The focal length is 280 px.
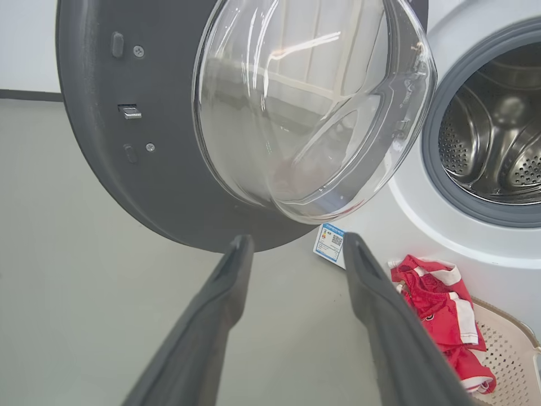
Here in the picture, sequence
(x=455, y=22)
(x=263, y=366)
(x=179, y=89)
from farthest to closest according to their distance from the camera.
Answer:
1. (x=263, y=366)
2. (x=455, y=22)
3. (x=179, y=89)

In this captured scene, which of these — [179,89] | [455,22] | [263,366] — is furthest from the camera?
[263,366]

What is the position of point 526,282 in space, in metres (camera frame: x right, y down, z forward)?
(0.484, 0.153, 0.459)

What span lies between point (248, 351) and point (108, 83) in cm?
52.1

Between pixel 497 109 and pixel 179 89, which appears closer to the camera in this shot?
pixel 179 89

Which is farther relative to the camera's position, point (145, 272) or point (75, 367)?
point (145, 272)

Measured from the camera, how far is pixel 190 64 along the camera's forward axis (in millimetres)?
216

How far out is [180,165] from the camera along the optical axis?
0.853 feet

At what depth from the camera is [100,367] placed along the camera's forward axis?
49.7cm

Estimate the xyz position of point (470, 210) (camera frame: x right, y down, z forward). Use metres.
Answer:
(0.388, 0.016, 0.489)

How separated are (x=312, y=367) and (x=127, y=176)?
1.629ft

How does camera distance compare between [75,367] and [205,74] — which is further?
[75,367]

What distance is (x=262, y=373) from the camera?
516 mm

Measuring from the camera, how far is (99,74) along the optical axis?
0.18 meters

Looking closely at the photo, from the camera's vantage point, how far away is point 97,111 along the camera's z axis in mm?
195

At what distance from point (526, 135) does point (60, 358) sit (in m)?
1.12

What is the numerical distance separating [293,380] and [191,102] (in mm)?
511

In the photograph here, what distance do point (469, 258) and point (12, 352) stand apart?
2.840ft

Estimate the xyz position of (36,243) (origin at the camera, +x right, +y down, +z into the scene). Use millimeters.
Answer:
(-570, 98, 703)

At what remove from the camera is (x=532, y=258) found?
449 mm

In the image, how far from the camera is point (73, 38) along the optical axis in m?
0.17

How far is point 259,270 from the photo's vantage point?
28.04 inches

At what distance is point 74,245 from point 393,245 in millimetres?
772
